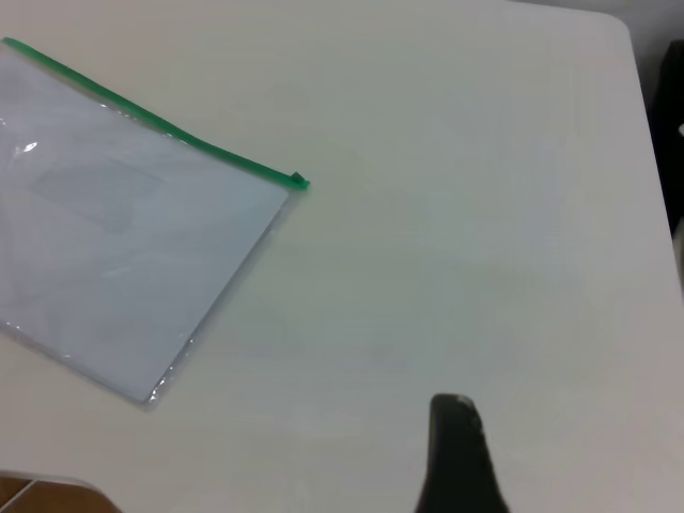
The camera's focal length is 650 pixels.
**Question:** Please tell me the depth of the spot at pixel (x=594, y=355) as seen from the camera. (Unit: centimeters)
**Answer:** That's 50.7 cm.

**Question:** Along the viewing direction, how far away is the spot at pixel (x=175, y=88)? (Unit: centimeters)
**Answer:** Looks like 62.5 cm.

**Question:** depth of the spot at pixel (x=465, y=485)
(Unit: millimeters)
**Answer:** Roughly 93 mm.

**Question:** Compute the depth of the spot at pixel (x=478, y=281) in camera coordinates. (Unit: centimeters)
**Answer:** Depth: 53.6 cm.

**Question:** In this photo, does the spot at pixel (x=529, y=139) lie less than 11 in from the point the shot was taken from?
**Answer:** no

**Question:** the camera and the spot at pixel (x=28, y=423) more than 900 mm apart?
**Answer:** no

